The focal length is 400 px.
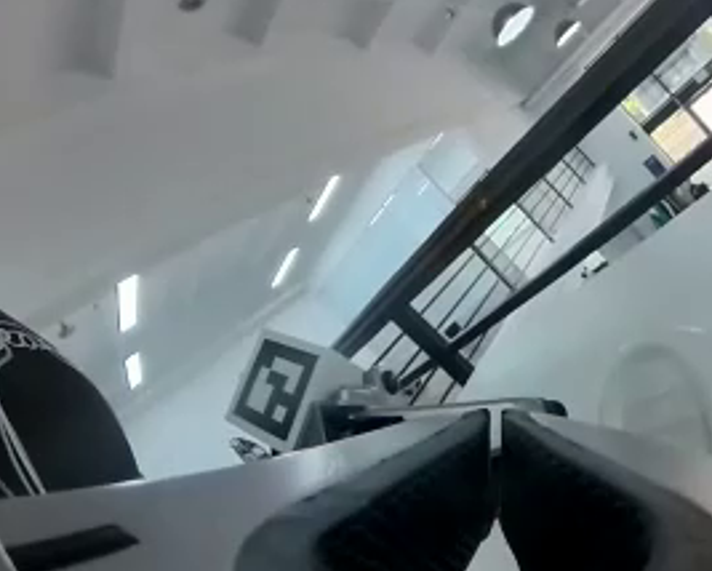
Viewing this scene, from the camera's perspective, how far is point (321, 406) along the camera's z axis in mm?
227

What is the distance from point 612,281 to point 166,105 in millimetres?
3628

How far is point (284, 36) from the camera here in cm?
402.2

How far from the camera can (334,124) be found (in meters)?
4.160

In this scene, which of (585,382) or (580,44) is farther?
(580,44)

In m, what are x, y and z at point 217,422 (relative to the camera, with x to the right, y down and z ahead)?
(-2.170, 2.093, 6.429)

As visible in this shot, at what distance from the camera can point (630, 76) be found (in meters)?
0.480

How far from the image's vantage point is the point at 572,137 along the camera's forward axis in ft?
1.970

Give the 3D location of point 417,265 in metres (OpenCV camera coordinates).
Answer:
(0.150, -0.049, 1.014)

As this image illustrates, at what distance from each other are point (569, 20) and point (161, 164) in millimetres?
6448

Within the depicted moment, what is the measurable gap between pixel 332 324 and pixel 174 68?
185.39 inches

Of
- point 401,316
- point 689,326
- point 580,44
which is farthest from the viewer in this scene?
point 580,44

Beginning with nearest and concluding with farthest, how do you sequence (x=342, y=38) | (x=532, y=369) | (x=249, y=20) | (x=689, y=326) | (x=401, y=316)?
1. (x=689, y=326)
2. (x=532, y=369)
3. (x=401, y=316)
4. (x=249, y=20)
5. (x=342, y=38)

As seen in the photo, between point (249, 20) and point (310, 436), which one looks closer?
point (310, 436)

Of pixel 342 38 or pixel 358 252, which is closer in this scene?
pixel 342 38

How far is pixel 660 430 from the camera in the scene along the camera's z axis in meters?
0.248

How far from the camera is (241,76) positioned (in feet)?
12.125

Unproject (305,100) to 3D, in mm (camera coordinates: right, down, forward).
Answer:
(-601, -1877, 4041)

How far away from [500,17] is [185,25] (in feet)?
10.060

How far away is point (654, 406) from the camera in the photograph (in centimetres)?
27.3

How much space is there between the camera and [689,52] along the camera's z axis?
420.6cm

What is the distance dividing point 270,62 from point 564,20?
5.076 metres

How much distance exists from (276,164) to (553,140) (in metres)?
3.274
